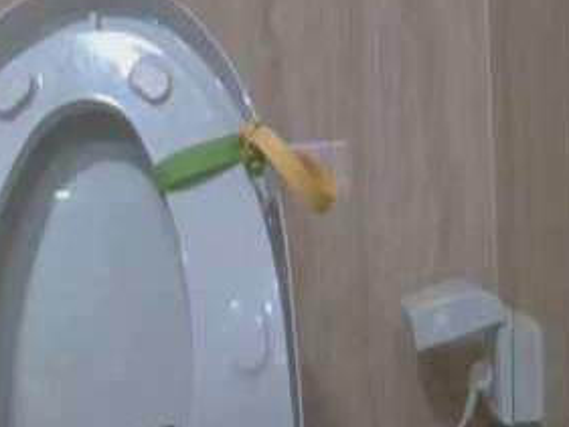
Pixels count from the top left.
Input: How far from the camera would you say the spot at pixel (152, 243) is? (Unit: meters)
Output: 0.640 m
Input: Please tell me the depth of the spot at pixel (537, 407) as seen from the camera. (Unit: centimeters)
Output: 74.9 cm
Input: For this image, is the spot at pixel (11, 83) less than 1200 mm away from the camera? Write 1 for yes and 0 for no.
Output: 1
